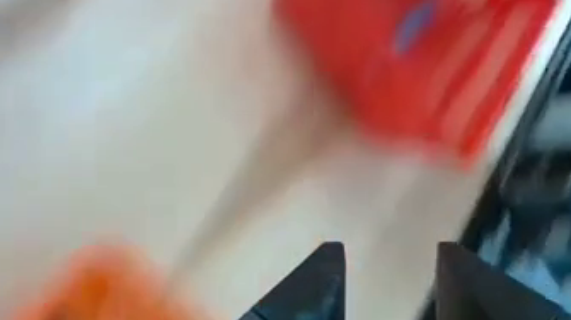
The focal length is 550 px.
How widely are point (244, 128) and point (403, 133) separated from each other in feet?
0.25

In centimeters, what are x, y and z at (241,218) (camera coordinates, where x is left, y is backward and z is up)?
(1.7, -22.8, -2.4)

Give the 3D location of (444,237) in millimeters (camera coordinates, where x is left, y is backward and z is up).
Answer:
(-91, -308, -44)

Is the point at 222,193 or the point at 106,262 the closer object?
the point at 106,262

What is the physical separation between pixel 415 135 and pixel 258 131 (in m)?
0.07

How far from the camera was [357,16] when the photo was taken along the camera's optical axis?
22.2 cm

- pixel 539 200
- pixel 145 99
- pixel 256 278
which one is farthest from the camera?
pixel 539 200

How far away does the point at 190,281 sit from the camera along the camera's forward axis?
212mm

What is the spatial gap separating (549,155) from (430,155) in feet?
0.27

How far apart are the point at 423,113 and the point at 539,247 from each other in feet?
0.44

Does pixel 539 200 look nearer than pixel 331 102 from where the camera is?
No

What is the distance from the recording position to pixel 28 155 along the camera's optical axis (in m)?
0.18

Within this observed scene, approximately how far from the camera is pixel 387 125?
260 millimetres

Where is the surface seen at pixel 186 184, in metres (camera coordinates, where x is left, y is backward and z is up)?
(0.037, -0.214, -0.010)

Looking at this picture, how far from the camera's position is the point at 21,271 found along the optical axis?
17.8 centimetres

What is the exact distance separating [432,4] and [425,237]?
0.13 meters

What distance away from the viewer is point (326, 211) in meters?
0.26

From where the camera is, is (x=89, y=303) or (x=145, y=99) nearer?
(x=89, y=303)

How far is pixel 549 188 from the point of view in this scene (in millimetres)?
302

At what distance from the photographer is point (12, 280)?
0.579ft

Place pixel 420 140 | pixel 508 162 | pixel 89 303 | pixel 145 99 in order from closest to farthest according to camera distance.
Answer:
1. pixel 89 303
2. pixel 145 99
3. pixel 420 140
4. pixel 508 162

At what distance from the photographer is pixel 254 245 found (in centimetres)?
23.0

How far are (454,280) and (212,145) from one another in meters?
0.15
